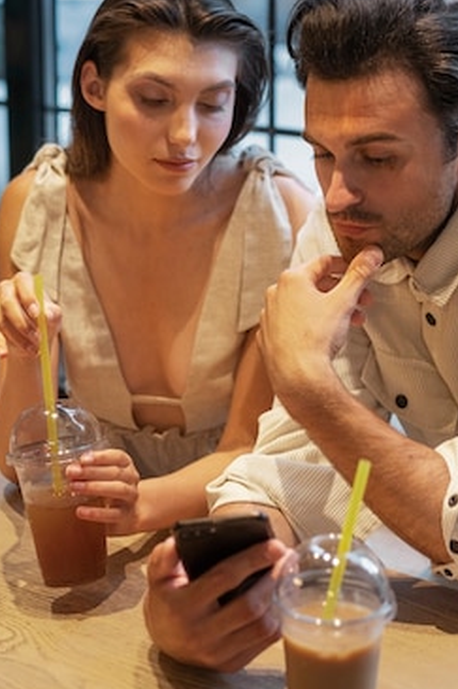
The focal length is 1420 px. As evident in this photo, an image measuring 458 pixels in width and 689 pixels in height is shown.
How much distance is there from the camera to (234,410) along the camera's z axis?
2039 mm

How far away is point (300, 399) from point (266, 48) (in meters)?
0.78

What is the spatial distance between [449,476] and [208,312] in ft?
2.38

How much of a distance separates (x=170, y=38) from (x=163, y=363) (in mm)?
506

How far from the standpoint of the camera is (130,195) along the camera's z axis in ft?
7.23

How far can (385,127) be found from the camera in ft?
5.21

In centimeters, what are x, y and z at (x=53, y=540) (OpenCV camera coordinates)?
(-19, 21, 155)

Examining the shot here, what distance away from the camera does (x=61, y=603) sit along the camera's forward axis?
1531 millimetres

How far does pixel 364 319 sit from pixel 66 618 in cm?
49

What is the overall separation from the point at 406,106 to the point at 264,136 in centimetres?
172

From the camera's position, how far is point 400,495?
1.50 metres

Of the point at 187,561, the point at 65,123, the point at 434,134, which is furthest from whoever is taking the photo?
the point at 65,123

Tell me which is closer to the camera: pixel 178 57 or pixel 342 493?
pixel 342 493

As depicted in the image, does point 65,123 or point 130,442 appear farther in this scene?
point 65,123

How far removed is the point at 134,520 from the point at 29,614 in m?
0.23

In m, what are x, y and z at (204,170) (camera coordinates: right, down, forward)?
(-0.04, -0.27, 2.20)

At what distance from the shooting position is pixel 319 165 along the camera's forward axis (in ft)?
5.43

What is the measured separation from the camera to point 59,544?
1.55 metres

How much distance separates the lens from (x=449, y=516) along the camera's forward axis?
1.48 m

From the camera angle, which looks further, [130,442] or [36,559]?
[130,442]

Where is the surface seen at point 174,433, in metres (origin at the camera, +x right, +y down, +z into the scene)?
(-0.09, 0.14, 2.24)

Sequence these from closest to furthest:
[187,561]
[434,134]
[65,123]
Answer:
[187,561] < [434,134] < [65,123]

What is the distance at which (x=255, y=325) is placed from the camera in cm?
215
